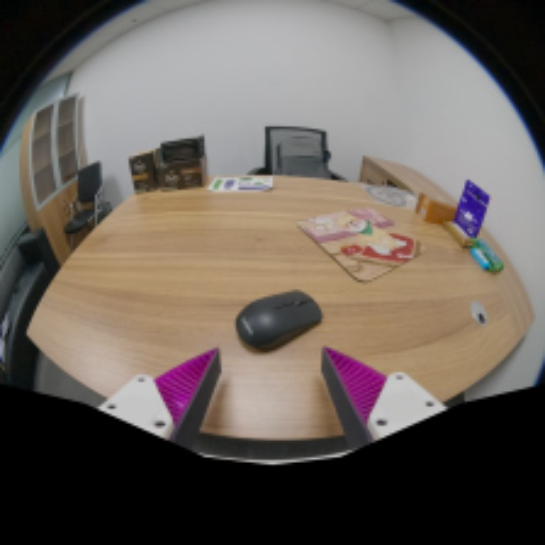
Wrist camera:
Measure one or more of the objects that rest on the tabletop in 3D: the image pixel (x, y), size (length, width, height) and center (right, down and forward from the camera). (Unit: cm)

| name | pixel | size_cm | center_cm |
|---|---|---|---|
| black computer mouse | [271, 322] | [10.0, 5.2, 3.5] | [0.9, 5.8, 24.9] |

